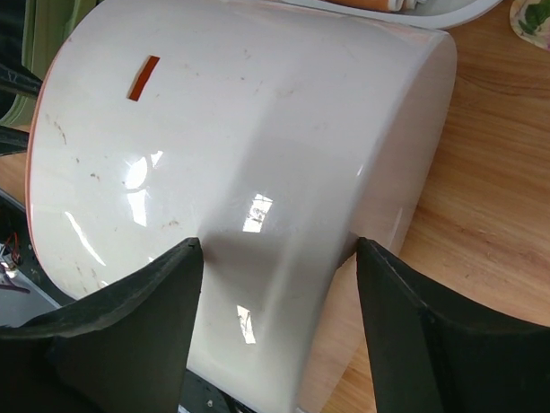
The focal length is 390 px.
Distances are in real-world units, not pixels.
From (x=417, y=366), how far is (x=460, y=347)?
0.024 meters

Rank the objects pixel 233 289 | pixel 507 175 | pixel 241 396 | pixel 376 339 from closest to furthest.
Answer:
1. pixel 376 339
2. pixel 233 289
3. pixel 241 396
4. pixel 507 175

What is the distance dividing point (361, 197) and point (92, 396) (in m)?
0.094

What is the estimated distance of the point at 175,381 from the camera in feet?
0.373

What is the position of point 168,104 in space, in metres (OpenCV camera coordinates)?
(-0.044, -0.042, 0.157)

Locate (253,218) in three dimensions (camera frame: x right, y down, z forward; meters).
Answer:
(-0.008, 0.004, 0.139)

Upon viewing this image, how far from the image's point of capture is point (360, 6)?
1.016 feet

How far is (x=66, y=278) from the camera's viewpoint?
20.9cm

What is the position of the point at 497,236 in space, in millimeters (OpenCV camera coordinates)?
(187, 25, 320)

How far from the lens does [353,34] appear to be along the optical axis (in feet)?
0.512

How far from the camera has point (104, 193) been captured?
17.0 centimetres

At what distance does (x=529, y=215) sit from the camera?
30.7 cm

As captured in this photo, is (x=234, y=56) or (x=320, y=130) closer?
(x=320, y=130)

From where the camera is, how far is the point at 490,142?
313mm

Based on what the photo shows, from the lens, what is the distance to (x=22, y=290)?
0.670 metres

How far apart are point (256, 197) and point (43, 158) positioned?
117 millimetres

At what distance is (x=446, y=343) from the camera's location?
68 mm

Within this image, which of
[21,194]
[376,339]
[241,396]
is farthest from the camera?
[21,194]

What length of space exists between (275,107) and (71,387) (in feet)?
0.356

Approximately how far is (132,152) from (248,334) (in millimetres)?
88

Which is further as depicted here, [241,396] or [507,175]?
[507,175]

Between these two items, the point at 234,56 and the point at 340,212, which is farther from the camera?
the point at 234,56

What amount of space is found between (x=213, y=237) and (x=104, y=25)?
0.119 meters
